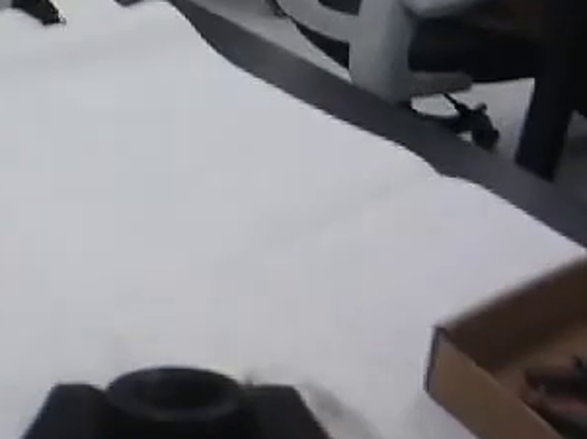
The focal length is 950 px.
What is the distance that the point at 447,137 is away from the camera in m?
0.737

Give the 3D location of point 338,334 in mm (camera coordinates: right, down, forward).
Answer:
(23, 61, 519)

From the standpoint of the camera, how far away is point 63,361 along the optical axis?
471mm

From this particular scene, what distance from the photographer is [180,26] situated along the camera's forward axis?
831 mm

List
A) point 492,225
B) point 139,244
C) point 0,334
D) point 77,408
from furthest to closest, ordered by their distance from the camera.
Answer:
point 492,225 > point 139,244 > point 0,334 > point 77,408

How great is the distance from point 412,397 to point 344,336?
5.1 cm

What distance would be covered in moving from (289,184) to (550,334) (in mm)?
194

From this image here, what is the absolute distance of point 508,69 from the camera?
175.1cm

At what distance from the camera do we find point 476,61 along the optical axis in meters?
1.727

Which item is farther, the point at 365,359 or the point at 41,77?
the point at 41,77

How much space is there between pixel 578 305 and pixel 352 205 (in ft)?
0.503

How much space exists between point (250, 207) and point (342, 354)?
0.144 metres

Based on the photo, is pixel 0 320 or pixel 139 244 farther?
pixel 139 244

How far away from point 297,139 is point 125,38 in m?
0.204

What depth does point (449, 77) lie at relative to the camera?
68.11 inches

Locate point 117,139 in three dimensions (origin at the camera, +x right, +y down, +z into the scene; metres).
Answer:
(-0.124, -0.057, 0.671)

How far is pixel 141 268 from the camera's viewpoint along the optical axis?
1.791ft

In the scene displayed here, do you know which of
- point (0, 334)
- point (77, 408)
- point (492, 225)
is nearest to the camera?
point (77, 408)

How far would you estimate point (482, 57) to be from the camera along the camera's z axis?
1.727m

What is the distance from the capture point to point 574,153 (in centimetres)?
230.3

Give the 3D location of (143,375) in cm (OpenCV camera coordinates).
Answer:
(-1.9, 2.0, 12.1)

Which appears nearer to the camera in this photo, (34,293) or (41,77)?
(34,293)

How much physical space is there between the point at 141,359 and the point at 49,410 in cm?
37.8
